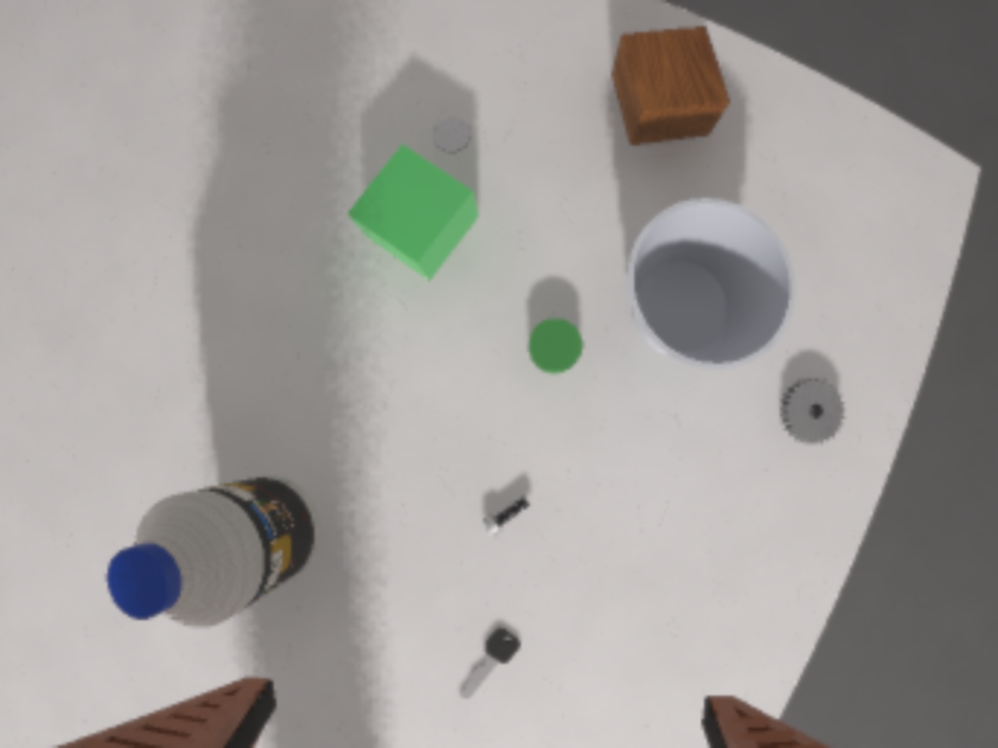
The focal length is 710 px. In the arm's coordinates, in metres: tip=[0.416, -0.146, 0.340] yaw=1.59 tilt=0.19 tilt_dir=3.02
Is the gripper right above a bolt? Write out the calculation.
Bolt: at (504, 516)
Going straight down, the gripper lands at: (513, 512)
Gap right in the picture: about -0.005 m
Gap up in the picture: about -0.002 m
Picture right, in the arm's axes = (cos(yaw), sin(yaw)) = (cos(1.59), sin(1.59)) = (-0.019, 1.000)
Picture up, in the arm's axes = (-sin(yaw), cos(yaw)) = (-1.000, -0.019)
Move = gap right * picture right + gap up * picture up = -0.005 * (-0.019, 1.000) + (-0.002) * (-1.000, -0.019) = (0.002, -0.005) m
Goal = tip + move = (0.416, -0.146) + (0.002, -0.005) = (0.418, -0.151) m
Length of the move = sqrt(0.002^2 + (-0.005)^2) = 0.005 m
Lined up (within 0.02 m)? 0.005 < 0.02, so yes
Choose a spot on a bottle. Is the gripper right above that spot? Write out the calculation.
Bottle: at (216, 551)
Going straight down, the gripper lands at: (513, 512)
Gap right in the picture: about -0.127 m
Gap up in the picture: about -0.007 m
Picture right, in the arm's axes = (cos(yaw), sin(yaw)) = (cos(1.59), sin(1.59)) = (-0.019, 1.000)
Picture up, in the arm's axes = (-sin(yaw), cos(yaw)) = (-1.000, -0.019)
Move = gap right * picture right + gap up * picture up = -0.127 * (-0.019, 1.000) + (-0.007) * (-1.000, -0.019) = (0.009, -0.127) m
Goal = tip + move = (0.416, -0.146) + (0.009, -0.127) = (0.425, -0.273) m
Length of the move = sqrt(0.009^2 + (-0.127)^2) = 0.127 m
Lined up (within 0.02 m)? 0.127 >= 0.02, so no
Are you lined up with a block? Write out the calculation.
Block: at (414, 211)
Going straight down, the gripper lands at: (513, 512)
Gap right in the picture: about -0.056 m
Gap up in the picture: about 0.164 m
Picture right, in the arm's axes = (cos(yaw), sin(yaw)) = (cos(1.59), sin(1.59)) = (-0.019, 1.000)
Picture up, in the arm's axes = (-sin(yaw), cos(yaw)) = (-1.000, -0.019)
Move = gap right * picture right + gap up * picture up = -0.056 * (-0.019, 1.000) + 0.164 * (-1.000, -0.019) = (-0.163, -0.059) m
Goal = tip + move = (0.416, -0.146) + (-0.163, -0.059) = (0.253, -0.205) m
Length of the move = sqrt((-0.163)^2 + (-0.059)^2) = 0.173 m
Lined up (within 0.02 m)? 0.173 >= 0.02, so no
